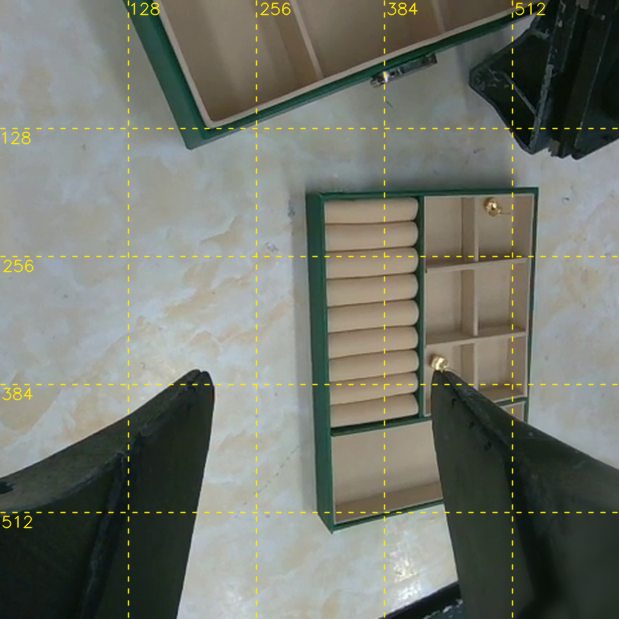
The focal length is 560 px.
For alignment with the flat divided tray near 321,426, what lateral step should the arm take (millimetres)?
1 to the right
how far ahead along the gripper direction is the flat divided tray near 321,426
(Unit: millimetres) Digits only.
92
